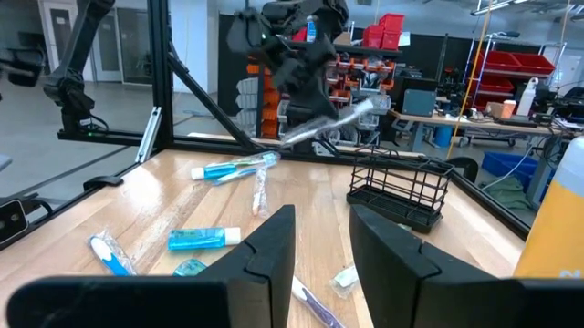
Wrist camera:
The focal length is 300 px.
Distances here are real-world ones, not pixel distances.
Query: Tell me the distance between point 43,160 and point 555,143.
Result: around 4.52 m
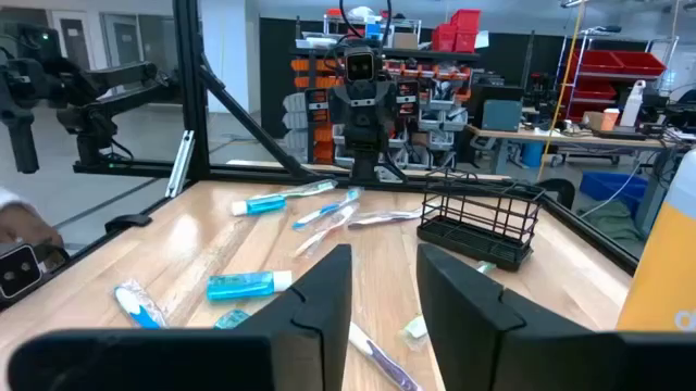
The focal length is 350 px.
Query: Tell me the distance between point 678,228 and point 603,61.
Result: around 4.30 m
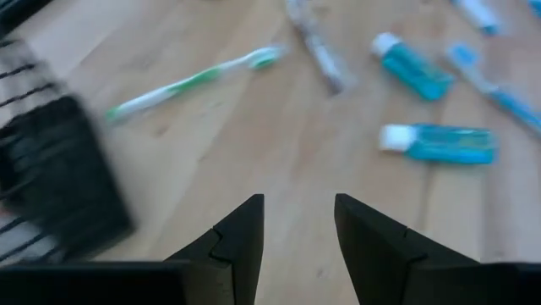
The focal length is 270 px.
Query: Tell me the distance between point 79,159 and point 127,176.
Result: around 0.04 m
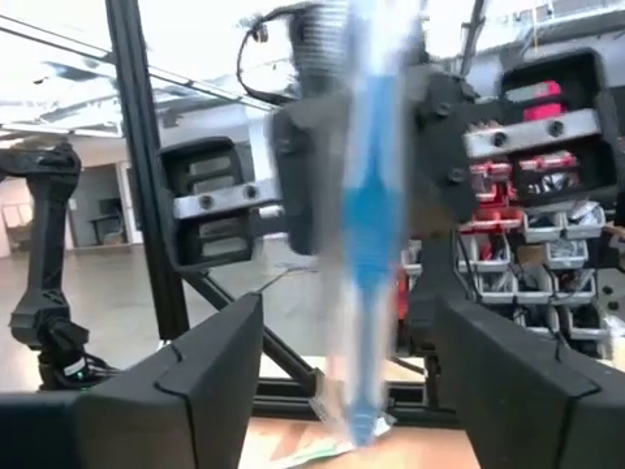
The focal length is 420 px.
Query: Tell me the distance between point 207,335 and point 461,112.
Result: around 0.14 m
